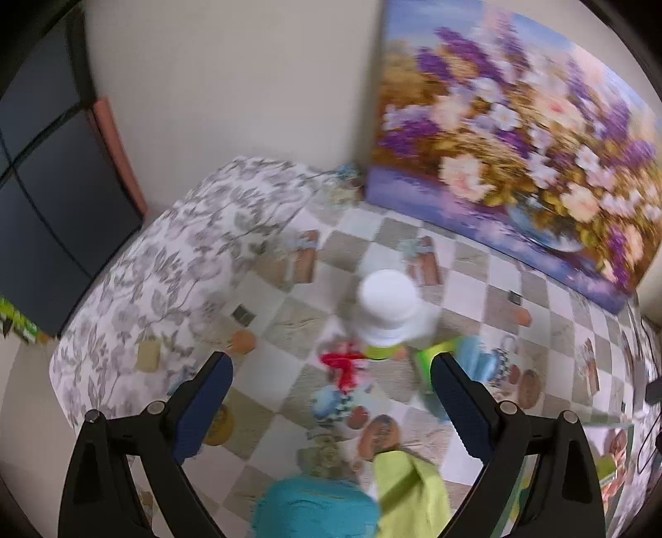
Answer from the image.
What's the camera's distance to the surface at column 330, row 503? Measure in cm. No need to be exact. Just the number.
12
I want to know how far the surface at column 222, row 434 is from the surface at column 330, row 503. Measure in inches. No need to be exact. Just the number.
6
